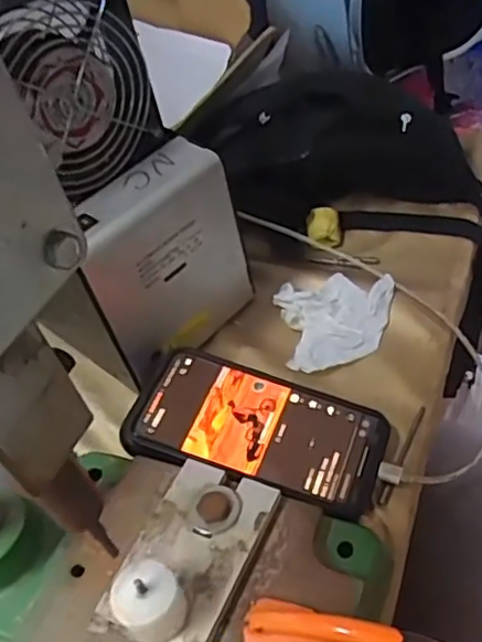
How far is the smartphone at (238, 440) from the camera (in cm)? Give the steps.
Edge pixels: (140, 394), (380, 466)
Actual size across the view ≈ 16.8 cm
Size in the image = sqrt((380 - 140)^2 + (466 - 394)^2) = 251 px
Focal length ≈ 660 px
Distance = focal length * actual size / size in the image = 660 * 16.8 / 251 = 44.2 cm
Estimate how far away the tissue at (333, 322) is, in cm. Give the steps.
Edge pixels: (272, 299), (392, 299)
Actual size across the view ≈ 9.4 cm
Size in the image = 392 - 272 = 120 px
Distance = focal length * actual size / size in the image = 660 * 9.4 / 120 = 51.7 cm
